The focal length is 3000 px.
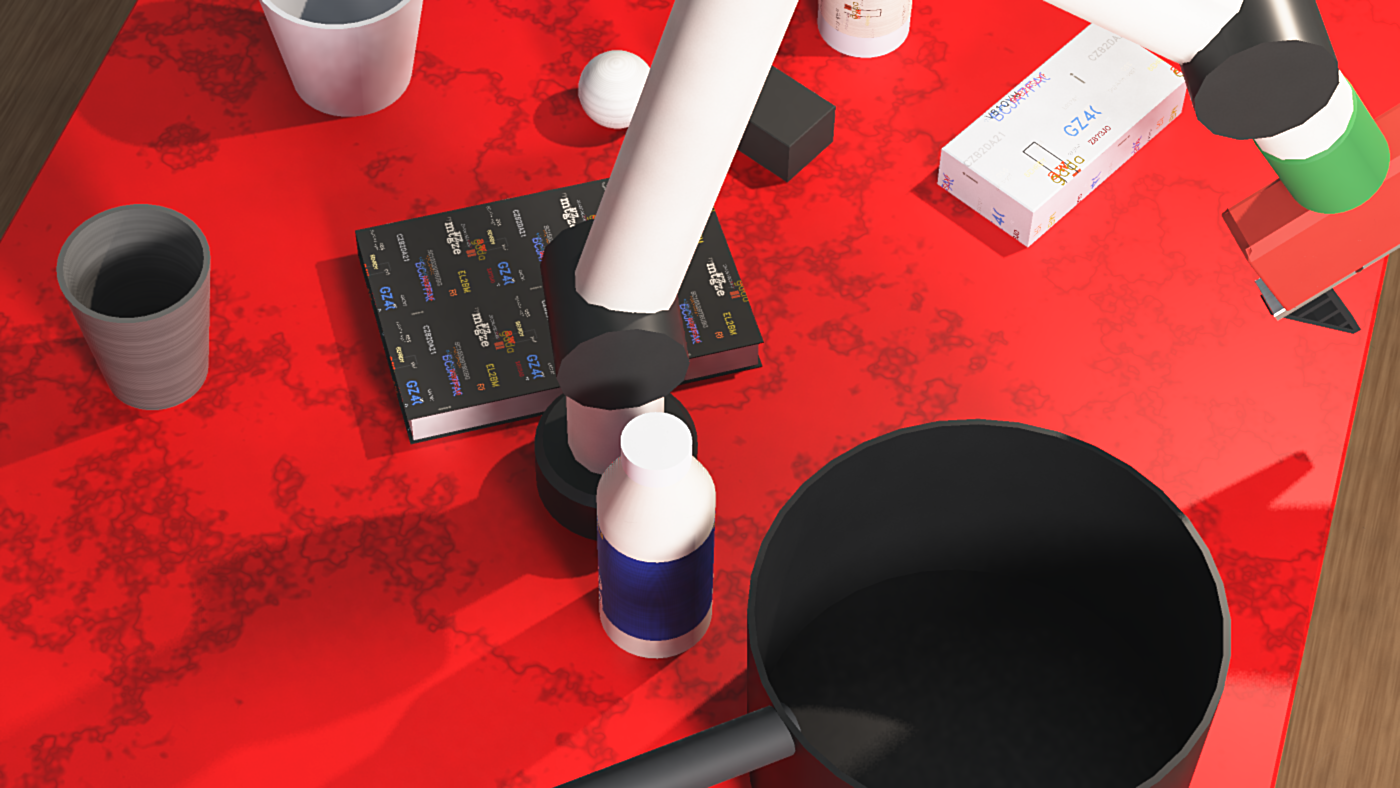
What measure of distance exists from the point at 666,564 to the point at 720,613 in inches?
3.34

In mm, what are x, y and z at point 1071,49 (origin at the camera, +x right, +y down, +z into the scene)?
(191, -177, 1545)

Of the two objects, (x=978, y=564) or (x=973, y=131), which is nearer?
(x=978, y=564)

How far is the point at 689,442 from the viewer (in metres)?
1.267

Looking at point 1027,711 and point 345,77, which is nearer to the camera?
point 1027,711

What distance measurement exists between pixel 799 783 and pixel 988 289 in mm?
348

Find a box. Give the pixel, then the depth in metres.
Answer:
(1061, 132), 1.512 metres

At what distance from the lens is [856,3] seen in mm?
1547

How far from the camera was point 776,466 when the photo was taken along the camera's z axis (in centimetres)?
142.4

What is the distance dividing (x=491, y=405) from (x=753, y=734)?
28.3 cm

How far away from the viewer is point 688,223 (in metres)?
1.238

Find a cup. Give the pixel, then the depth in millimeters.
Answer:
[140, 282], 1439 millimeters

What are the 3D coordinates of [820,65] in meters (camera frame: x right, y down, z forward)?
(0.063, -0.172, 1.575)

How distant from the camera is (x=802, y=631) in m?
1.365

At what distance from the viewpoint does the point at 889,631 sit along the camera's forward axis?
1.366 meters

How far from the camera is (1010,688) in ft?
4.426

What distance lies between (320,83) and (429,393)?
0.654 ft

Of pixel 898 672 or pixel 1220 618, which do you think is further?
pixel 898 672

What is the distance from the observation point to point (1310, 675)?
2145mm
